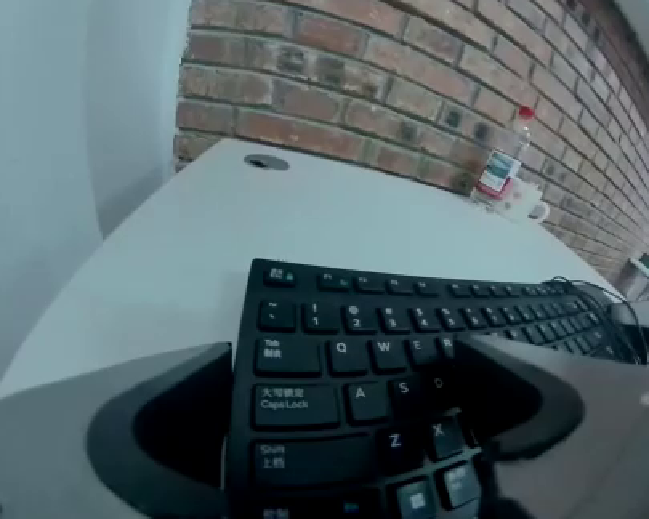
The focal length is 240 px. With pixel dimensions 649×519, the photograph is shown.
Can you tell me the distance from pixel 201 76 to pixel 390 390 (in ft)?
1.550

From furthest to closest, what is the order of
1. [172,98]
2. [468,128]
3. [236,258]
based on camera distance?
[468,128], [172,98], [236,258]

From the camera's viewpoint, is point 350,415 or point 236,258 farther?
point 236,258

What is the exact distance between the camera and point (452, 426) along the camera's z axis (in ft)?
0.276

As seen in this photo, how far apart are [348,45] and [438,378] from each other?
1.466 ft

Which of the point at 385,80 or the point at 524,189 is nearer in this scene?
the point at 385,80

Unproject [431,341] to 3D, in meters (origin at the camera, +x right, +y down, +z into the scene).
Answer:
(0.051, 0.041, 0.110)

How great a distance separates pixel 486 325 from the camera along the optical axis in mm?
120

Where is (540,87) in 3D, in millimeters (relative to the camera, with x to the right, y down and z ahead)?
(480, -371, 337)

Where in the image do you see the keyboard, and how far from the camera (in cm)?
(335, 372), 9.6 cm

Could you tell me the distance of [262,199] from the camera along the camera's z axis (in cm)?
24.1

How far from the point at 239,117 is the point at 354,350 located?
412mm

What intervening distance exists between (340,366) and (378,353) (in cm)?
1.8

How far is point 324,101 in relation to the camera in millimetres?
358

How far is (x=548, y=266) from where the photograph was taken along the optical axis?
0.302 m

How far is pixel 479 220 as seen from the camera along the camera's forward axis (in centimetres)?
37.9

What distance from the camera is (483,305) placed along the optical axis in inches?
5.06

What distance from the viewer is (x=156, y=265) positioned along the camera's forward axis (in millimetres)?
138
